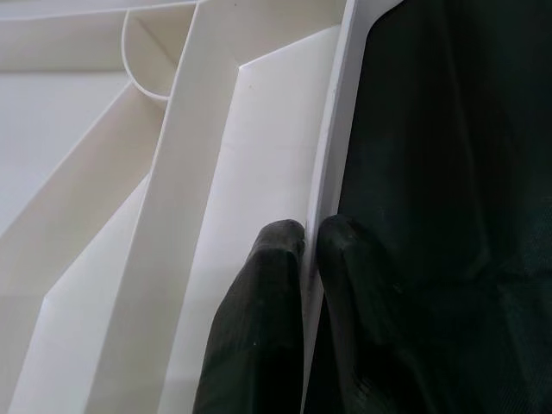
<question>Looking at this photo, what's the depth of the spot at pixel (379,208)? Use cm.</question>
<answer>The depth is 11.5 cm.</answer>
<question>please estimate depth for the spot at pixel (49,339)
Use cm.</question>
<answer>It's about 15.1 cm away.</answer>
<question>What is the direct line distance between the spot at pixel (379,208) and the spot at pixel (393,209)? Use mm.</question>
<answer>It comes to 4 mm.</answer>
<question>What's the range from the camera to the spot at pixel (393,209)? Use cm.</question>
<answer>11.3 cm.</answer>
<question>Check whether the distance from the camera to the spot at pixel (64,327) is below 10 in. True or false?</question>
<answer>True</answer>
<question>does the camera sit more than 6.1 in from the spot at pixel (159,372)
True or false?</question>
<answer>False</answer>
